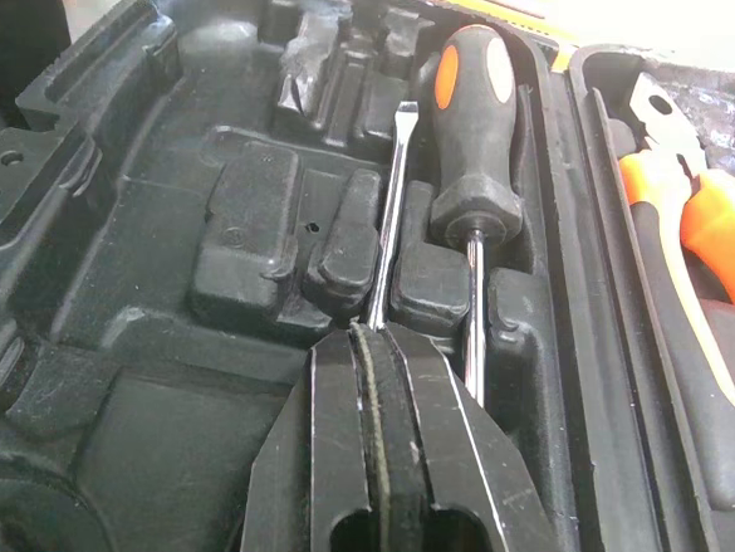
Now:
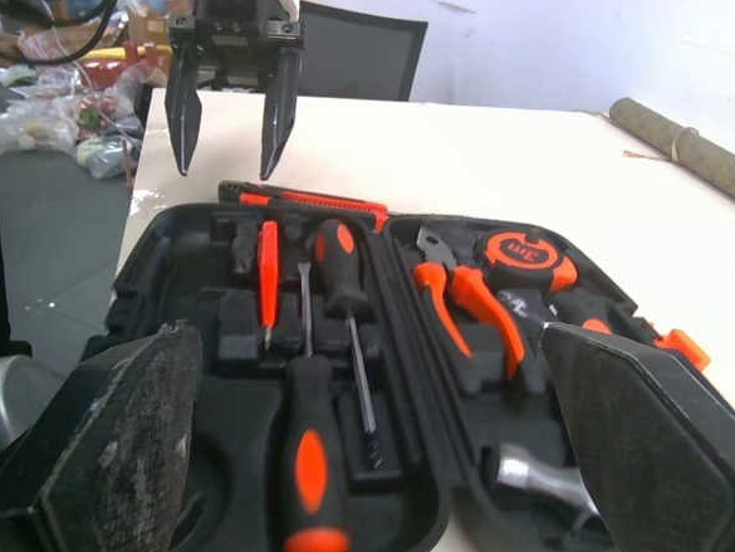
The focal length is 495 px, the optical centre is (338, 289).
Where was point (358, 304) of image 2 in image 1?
[499, 221]
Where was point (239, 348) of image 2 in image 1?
[237, 279]
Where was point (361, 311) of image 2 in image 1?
[501, 237]
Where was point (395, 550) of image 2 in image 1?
out of view
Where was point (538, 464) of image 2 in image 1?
out of view
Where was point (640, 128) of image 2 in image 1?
out of view
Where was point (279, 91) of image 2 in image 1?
out of view
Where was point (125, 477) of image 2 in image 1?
on the gripper
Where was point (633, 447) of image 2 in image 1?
on the gripper
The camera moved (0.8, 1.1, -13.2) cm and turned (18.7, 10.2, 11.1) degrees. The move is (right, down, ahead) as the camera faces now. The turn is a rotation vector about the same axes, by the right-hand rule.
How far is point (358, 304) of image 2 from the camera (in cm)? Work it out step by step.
In image 1: (499, 221)
Lens distortion: small
With the camera's turn undone = (499, 221) rotated by (-18.7, -10.2, -11.1) degrees = (406, 363)
Disparity in y = 363 - 304 = 59 px
Pixels from centre = 363 - 289 = 74 px
Depth = (focal length * move down - pixels from centre * move ahead) / disparity = (495 * 1.1 - 74 * (-13.2)) / 59 = (544.5 - (-976.8)) / 59 = 1521.3 / 59 = 25.8 cm
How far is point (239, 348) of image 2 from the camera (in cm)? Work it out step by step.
In image 1: (237, 279)
Lens distortion: small
With the camera's turn undone = (237, 279) rotated by (-18.7, -10.2, -11.1) degrees = (148, 481)
Disparity in y = 481 - 348 = 133 px
Pixels from centre = 481 - 289 = 192 px
Depth = (focal length * move down - pixels from centre * move ahead) / disparity = (495 * 1.1 - 192 * (-13.2)) / 133 = (544.5 - (-2534.4)) / 133 = 3078.9 / 133 = 23.1 cm
